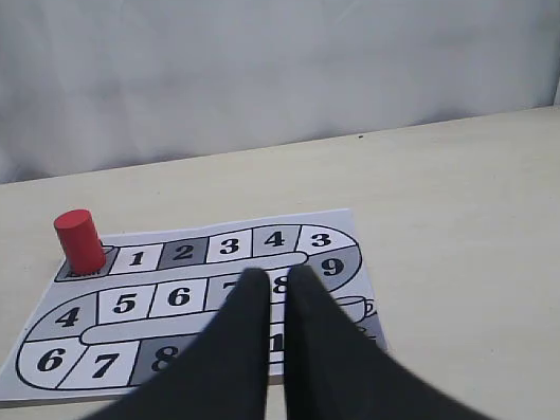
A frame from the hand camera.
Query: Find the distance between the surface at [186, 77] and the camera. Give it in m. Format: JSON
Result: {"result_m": 0.655}
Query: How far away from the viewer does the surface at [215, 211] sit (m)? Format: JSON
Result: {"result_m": 0.576}
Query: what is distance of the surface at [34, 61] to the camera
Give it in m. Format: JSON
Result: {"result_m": 0.630}
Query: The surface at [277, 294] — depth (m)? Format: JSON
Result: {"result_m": 0.447}
